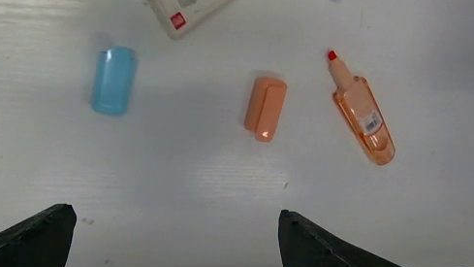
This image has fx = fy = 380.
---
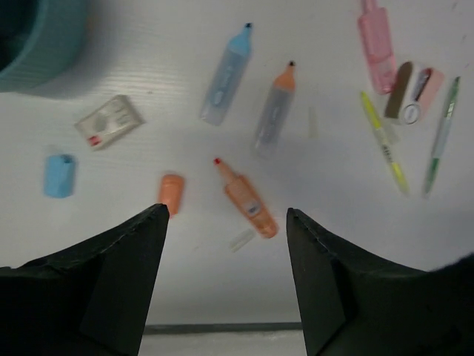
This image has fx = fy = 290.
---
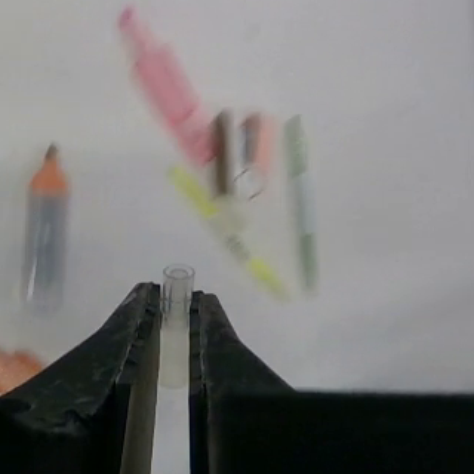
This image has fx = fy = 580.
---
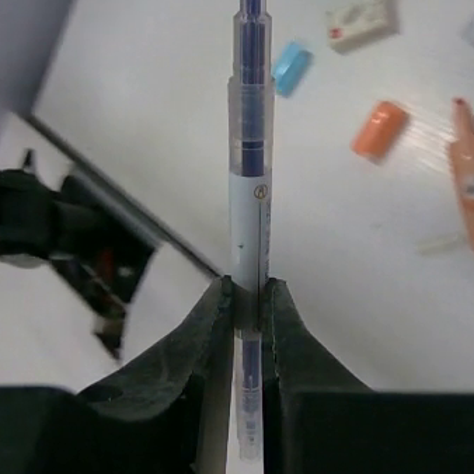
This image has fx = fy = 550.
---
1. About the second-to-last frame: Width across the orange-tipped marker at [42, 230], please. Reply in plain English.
1.0 inches
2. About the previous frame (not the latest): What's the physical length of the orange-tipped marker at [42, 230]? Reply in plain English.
It comes to about 4.1 inches.
